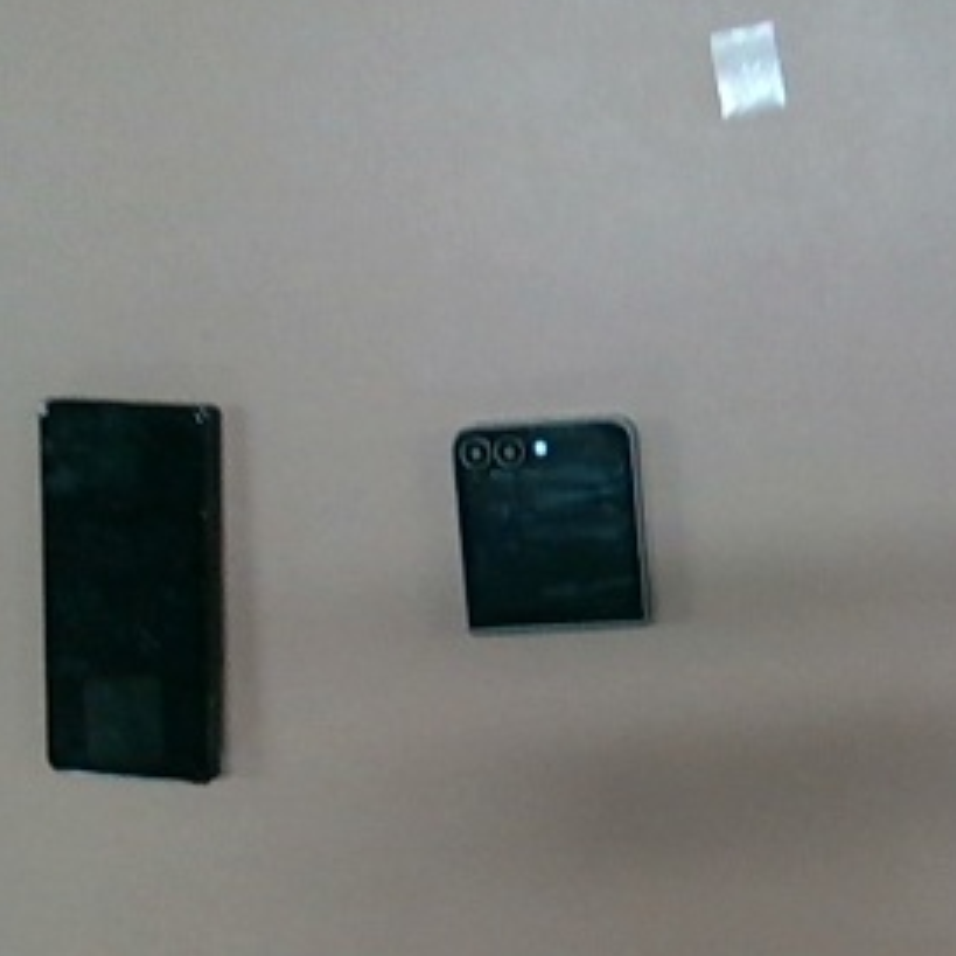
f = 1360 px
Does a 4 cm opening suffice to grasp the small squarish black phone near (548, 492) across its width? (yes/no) No.
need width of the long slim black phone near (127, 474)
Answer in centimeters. Approximately 7.4 cm.
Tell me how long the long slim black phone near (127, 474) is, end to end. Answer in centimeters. Approximately 15.5 cm.
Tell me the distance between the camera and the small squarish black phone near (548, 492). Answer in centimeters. Approximately 53.8 cm.
